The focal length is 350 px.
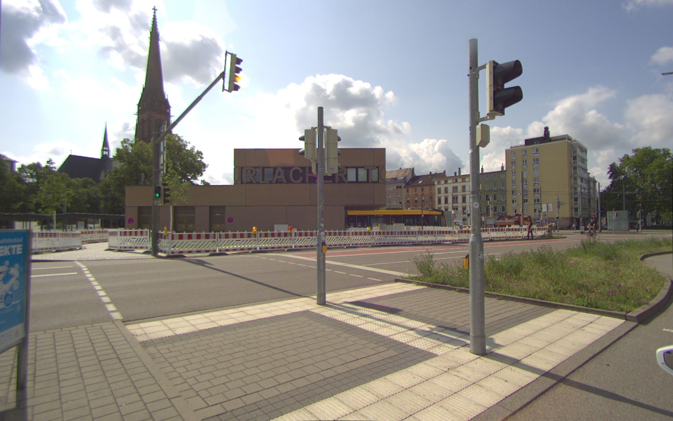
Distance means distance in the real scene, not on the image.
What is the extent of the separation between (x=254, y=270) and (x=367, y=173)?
20537mm

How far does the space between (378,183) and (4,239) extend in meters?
27.4

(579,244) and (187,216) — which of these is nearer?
(579,244)

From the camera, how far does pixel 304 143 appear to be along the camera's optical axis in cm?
647

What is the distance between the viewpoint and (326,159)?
6484mm

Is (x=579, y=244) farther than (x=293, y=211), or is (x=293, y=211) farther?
(x=293, y=211)

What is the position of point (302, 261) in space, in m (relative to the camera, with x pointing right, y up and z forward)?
(-1.26, -1.61, 11.95)

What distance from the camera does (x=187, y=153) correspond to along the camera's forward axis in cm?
7023

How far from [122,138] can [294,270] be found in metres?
80.2

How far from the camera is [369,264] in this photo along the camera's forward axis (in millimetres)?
11656

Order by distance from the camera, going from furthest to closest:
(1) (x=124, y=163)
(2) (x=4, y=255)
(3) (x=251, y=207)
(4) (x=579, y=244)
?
(1) (x=124, y=163) → (3) (x=251, y=207) → (4) (x=579, y=244) → (2) (x=4, y=255)

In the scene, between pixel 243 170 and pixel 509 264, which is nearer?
pixel 509 264

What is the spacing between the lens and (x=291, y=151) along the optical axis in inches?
1152

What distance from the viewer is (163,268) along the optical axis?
33.3ft

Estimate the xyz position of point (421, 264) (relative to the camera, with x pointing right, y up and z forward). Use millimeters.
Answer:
(2122, -1272, 8881)

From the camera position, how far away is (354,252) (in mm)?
15675

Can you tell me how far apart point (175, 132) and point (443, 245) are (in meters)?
72.7

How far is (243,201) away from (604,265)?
24687 mm

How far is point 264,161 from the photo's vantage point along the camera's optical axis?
29208mm

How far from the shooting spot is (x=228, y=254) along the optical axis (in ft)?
47.1

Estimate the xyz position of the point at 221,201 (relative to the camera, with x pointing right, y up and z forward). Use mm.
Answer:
(-9894, 933, 29094)

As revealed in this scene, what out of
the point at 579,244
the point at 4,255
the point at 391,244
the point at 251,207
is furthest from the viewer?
the point at 251,207

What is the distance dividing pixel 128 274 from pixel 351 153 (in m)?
22.2
